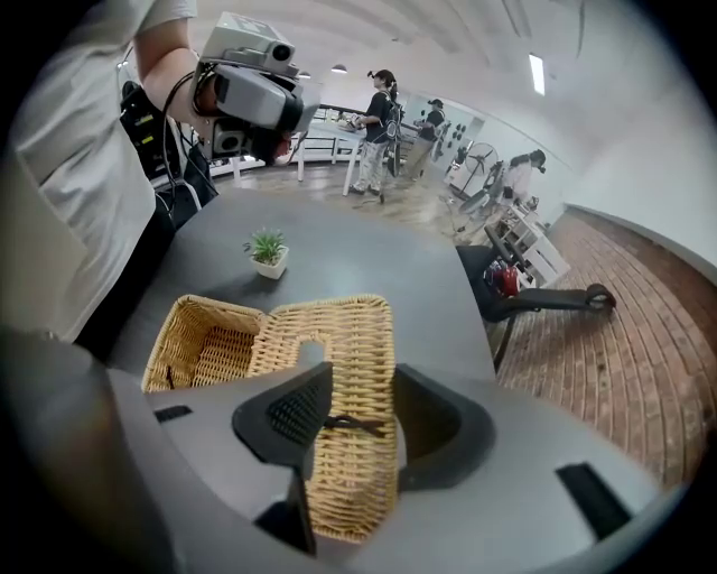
Point (x=440, y=271) — depth (metres)? -> about 0.430m
Point (x=517, y=329) — depth (metres)? -> about 1.235m
Point (x=240, y=287) — depth (metres)? -> about 0.267m
Point (x=365, y=264) — depth (metres)? -> about 0.376m
